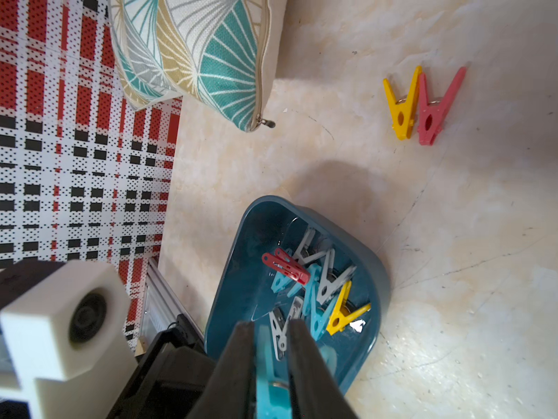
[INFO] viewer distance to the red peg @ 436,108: 7 inches
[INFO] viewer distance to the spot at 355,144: 10 inches
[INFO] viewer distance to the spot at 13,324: 3 inches
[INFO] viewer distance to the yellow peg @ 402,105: 8 inches
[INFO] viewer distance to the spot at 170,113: 22 inches
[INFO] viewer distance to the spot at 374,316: 6 inches
